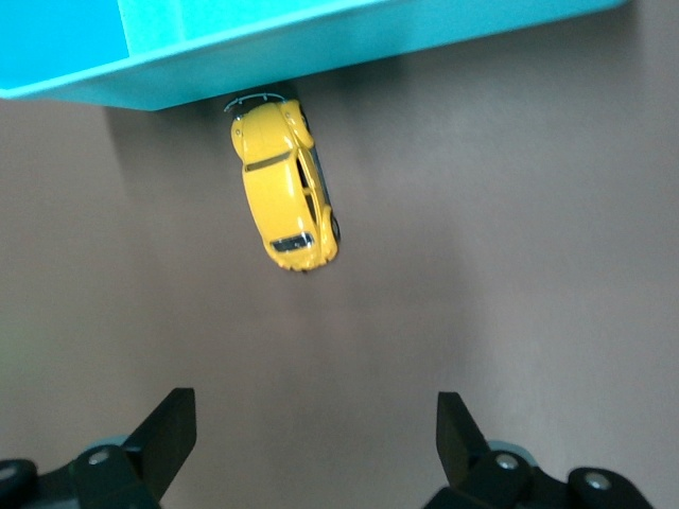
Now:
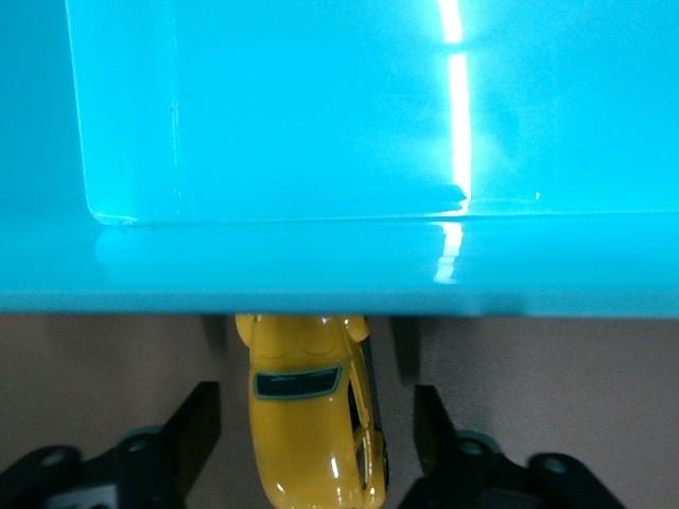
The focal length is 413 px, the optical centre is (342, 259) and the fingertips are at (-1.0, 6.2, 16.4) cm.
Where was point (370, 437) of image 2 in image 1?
[318, 199]
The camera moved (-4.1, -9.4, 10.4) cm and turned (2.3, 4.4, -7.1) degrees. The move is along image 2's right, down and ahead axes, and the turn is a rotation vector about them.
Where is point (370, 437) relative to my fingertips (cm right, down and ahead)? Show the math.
In image 1: (318, 199)
Lens distortion: small
Without the rotation = (318, 199) rotated by (-2.3, -4.4, 7.1) degrees = (293, 211)
Shift in y = 211 - 437 = -226 px
Pixels from centre = 211 - 259 = -48 px
Depth = (focal length * move down - pixels from centre * move ahead) / shift = (413 * (-9.4) - (-48) * 10.4) / (-226) = (-3882.2 - (-499.2)) / (-226) = -3383 / (-226) = 15.0 cm
Right of the camera = (x - centre x) * depth / focal length = (370 - 342) * 15.0 / 413 = 1.0 cm
Down from the camera = (y - centre y) * depth / focal length = (437 - 259) * 15.0 / 413 = 6.5 cm
Offset = (right, down, depth) - fingertips = (1.0, 6.5, 15.0) - (-1.0, 6.2, 16.4) = (2.0, 0.3, -1.4) cm
Between the fingers? maybe
